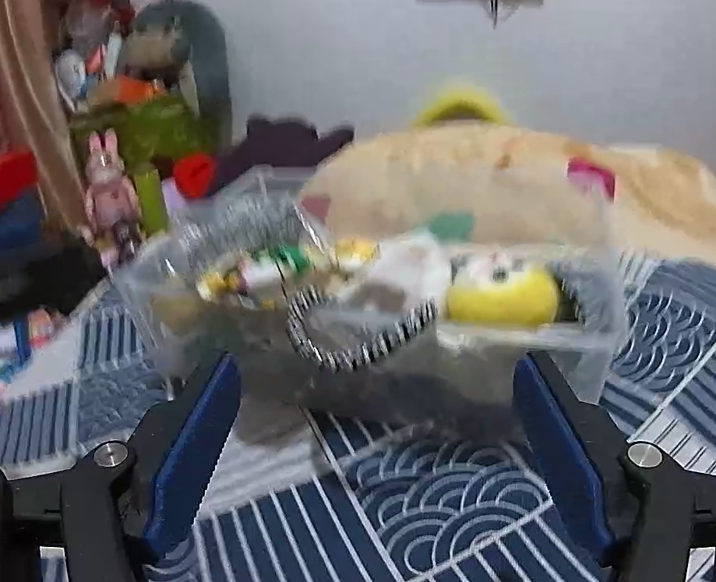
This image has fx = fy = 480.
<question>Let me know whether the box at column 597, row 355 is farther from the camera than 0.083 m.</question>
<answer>yes</answer>
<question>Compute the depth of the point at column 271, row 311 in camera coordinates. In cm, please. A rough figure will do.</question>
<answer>roughly 21 cm</answer>
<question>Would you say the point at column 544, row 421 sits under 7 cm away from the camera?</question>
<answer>no</answer>
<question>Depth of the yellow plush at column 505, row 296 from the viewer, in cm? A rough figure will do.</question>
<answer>roughly 19 cm</answer>
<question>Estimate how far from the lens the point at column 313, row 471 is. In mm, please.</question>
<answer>roughly 222 mm</answer>
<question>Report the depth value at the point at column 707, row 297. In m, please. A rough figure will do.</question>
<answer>roughly 0.24 m</answer>
